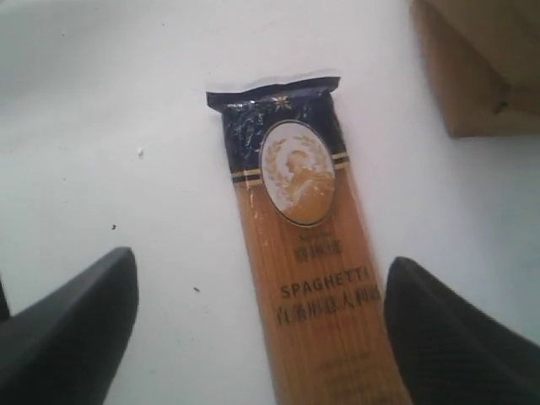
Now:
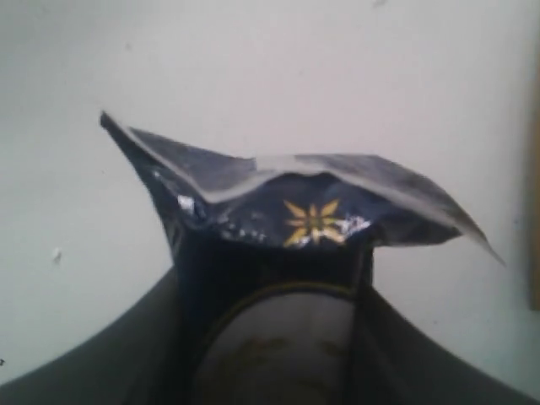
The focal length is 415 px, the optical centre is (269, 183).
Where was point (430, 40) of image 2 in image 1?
out of view
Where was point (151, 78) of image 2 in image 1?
[187, 35]
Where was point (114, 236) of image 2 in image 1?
[180, 137]
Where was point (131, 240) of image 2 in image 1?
[191, 138]
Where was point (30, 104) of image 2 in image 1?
[111, 61]
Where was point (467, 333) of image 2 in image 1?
[418, 166]
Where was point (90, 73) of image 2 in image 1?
[147, 37]
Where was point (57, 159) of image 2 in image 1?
[135, 94]
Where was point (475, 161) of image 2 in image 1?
[401, 60]
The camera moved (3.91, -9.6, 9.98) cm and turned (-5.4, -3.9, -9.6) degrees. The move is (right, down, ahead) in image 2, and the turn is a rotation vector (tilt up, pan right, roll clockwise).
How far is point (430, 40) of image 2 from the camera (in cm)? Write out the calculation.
In image 1: out of view, so can't triangulate
Estimated depth ≈ 21.3 cm
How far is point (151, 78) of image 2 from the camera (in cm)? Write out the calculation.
In image 1: (187, 35)
Lens distortion: small
Without the rotation = (187, 35) rotated by (5.4, 3.9, 9.6) degrees = (243, -19)
Parallax in y = -19 - 78 = -97 px
Pixels from centre = -19 - 183 = -202 px
Depth = (focal length × move down - pixels from centre × move ahead) / parallax = (415 × (-9.6) - (-202) × 9.98) / (-97) = (-3984 - (-2015.96)) / (-97) = -1968.04 / (-97) = 20.3 cm
